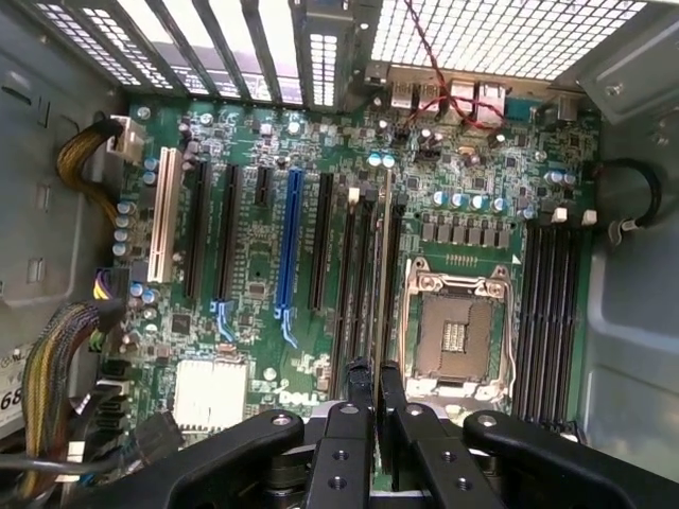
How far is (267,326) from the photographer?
0.278 m

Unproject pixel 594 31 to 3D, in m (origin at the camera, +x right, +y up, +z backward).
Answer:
(0.121, 0.108, -0.195)

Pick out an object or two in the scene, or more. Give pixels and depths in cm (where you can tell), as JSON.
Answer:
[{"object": "socket", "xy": [454, 335], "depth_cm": 28.0}, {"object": "ram", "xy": [379, 275]}]

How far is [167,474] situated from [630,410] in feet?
0.862

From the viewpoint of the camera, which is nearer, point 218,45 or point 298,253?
point 218,45

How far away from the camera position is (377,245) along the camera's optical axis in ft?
0.930

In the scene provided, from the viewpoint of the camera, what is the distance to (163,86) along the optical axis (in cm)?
26.3

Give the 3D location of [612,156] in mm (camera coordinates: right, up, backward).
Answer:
(181, 68, -274)

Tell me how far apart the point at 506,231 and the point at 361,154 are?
0.110 metres

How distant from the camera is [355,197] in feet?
0.856

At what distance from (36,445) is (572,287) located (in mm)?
320

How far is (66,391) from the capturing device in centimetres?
20.0

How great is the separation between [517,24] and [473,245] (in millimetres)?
134

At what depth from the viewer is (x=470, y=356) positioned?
28.0cm

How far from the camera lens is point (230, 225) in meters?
0.269

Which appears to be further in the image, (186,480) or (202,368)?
(202,368)

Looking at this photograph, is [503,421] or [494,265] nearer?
[503,421]

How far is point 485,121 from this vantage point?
0.256m
